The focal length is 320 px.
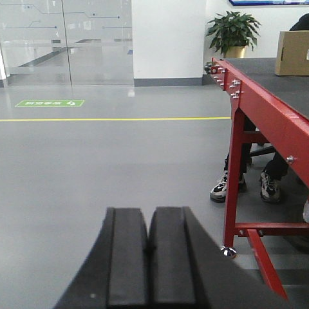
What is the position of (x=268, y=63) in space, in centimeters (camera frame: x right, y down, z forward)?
(53.5, -42.8, 150.6)

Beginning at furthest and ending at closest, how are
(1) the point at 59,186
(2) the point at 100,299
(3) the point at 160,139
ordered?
1. (3) the point at 160,139
2. (1) the point at 59,186
3. (2) the point at 100,299

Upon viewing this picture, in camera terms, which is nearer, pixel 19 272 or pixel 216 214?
pixel 19 272

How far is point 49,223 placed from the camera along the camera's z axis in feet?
5.219

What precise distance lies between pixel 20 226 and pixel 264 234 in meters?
1.135

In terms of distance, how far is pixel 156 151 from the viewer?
2.341 meters

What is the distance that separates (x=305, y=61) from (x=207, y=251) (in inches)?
50.08

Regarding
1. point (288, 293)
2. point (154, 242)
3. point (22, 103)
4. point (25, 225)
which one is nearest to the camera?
point (154, 242)

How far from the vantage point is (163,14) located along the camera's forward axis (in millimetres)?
3863

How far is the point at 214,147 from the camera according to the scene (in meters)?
2.390

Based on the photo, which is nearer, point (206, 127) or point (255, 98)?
point (255, 98)

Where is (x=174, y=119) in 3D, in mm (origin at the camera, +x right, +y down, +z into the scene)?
(189, -327, 2963)

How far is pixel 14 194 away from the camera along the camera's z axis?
1.832 m

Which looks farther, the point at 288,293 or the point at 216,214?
the point at 216,214

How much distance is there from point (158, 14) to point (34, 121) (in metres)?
2.030

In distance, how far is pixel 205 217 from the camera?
163.8 cm

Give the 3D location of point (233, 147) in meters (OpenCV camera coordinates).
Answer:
(0.312, -0.027, 1.275)

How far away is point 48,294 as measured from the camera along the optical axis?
48.03 inches

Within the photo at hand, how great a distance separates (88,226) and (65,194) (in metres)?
0.338

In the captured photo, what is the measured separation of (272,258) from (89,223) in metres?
0.854

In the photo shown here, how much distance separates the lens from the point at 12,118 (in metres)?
3.073

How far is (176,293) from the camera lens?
8.3 centimetres

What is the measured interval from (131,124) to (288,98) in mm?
2012
